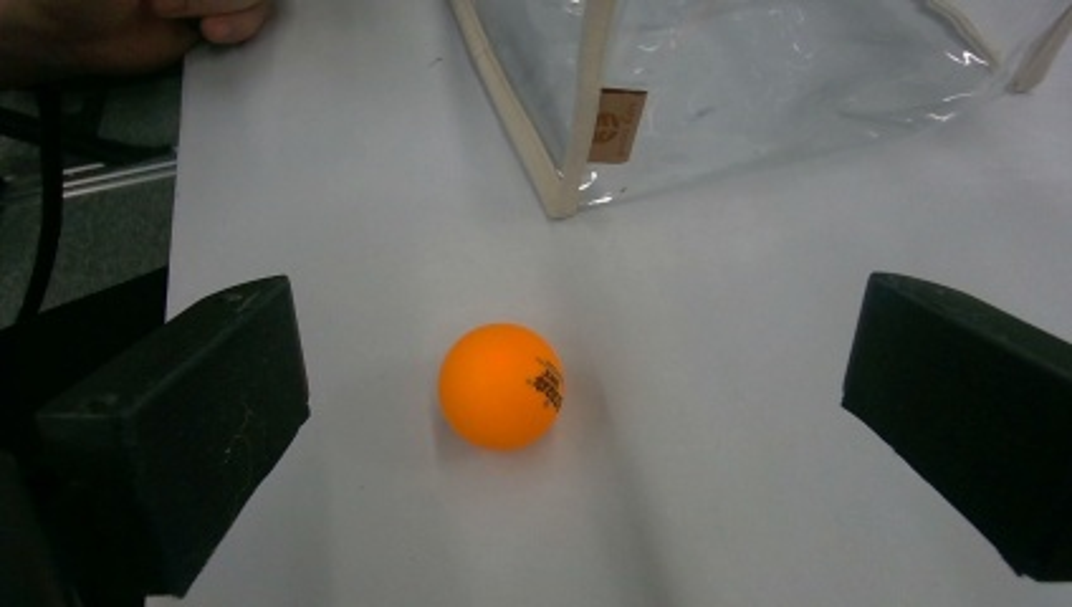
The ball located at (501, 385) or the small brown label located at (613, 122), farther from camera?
the small brown label
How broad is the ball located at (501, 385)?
0.038 metres
